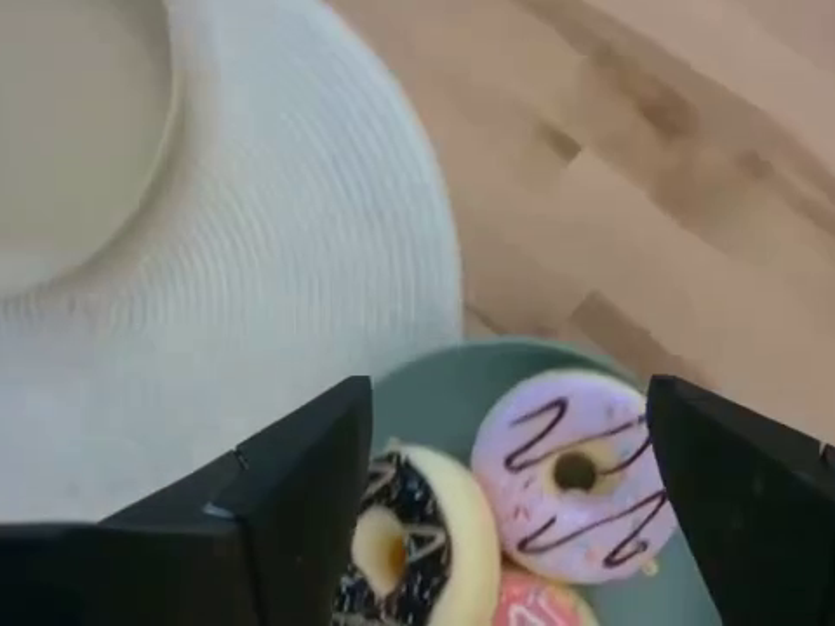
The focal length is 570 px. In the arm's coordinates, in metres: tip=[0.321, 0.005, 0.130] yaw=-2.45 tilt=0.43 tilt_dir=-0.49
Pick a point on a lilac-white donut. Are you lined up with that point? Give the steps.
Lilac-white donut: at (562, 454)
Going straight down, the gripper lands at: (547, 372)
Offset right in the picture ≈ 0.006 m
Offset up in the picture ≈ -0.031 m
Picture right, in the arm's axes = (cos(yaw), sin(yaw)) = (cos(-2.45), sin(-2.45)) = (-0.770, -0.638)
Picture up, in the arm's axes = (-sin(yaw), cos(yaw)) = (0.638, -0.770)
Move = offset right × picture right + offset up × picture up = 0.006 × (-0.770, -0.638) + (-0.031) × (0.638, -0.770) = (-0.024, 0.020) m
Goal = tip + move = (0.321, 0.005) + (-0.024, 0.020) = (0.297, 0.025) m
Length of the move = √((-0.024)² + 0.020²) = 0.031 m
Lined up (within 0.02 m)? 0.031 ≥ 0.02, so no
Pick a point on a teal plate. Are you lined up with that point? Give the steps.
Teal plate: at (434, 399)
Going straight down, the gripper lands at: (547, 372)
Offset right in the picture ≈ -0.048 m
Offset up in the picture ≈ -0.012 m
Picture right, in the arm's axes = (cos(yaw), sin(yaw)) = (cos(-2.45), sin(-2.45)) = (-0.770, -0.638)
Picture up, in the arm's axes = (-sin(yaw), cos(yaw)) = (0.638, -0.770)
Move = offset right × picture right + offset up × picture up = -0.048 × (-0.770, -0.638) + (-0.012) × (0.638, -0.770) = (0.029, 0.040) m
Goal = tip + move = (0.321, 0.005) + (0.029, 0.040) = (0.350, 0.045) m
Length of the move = √(0.029² + 0.040²) = 0.049 m
Lined up (within 0.02 m)? 0.049 ≥ 0.02, so no
